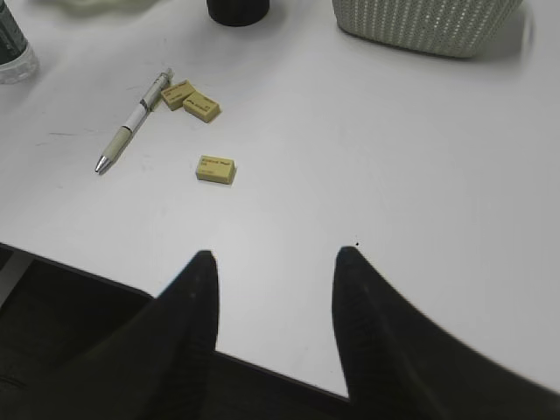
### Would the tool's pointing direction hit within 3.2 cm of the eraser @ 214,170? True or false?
False

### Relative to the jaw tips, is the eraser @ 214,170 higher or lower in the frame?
The eraser @ 214,170 is higher in the frame.

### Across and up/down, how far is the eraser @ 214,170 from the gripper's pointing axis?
It's 5.1 cm left and 6.3 cm down in the gripper's frame.

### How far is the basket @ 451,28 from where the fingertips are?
About 39.7 cm.

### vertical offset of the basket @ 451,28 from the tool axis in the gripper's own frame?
Move 4.5 cm up.

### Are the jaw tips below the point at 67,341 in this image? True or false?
False.

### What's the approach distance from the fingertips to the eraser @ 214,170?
About 25.1 cm, forward only.

